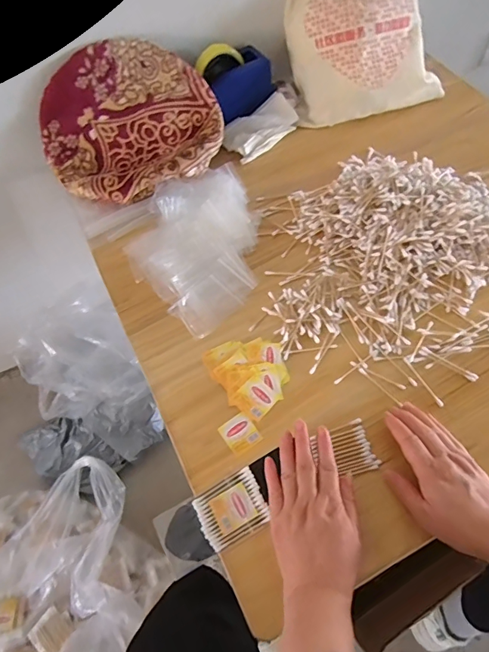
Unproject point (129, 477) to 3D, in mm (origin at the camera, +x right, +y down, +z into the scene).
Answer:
(-269, 352, 1008)

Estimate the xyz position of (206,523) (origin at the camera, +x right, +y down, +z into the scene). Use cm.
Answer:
(-4.1, 21.6, 47.2)

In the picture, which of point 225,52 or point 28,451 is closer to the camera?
point 225,52

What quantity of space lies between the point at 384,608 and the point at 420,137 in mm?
740

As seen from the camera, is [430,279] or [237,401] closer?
[237,401]

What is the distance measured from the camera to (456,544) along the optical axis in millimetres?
419

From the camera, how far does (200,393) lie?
0.555 meters

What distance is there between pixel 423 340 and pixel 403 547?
0.822ft

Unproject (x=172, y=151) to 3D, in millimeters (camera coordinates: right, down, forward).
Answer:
(-116, -283, 699)

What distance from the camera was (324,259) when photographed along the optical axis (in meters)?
0.641

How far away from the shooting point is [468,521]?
41.6 cm

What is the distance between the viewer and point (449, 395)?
531mm

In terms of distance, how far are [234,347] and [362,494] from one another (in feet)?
0.770

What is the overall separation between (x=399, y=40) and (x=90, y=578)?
1043 millimetres

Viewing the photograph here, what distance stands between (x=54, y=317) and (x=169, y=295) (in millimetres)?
284

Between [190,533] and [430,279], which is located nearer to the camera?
[190,533]

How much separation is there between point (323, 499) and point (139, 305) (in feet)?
1.182

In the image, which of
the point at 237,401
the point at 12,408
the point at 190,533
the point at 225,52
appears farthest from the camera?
the point at 12,408

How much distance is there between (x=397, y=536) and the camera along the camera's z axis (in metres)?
0.453

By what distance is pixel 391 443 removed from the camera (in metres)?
0.495

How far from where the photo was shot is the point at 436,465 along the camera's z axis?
17.37 inches

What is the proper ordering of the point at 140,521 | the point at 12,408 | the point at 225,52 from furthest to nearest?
the point at 12,408 → the point at 140,521 → the point at 225,52

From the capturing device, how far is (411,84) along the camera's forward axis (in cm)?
75.9
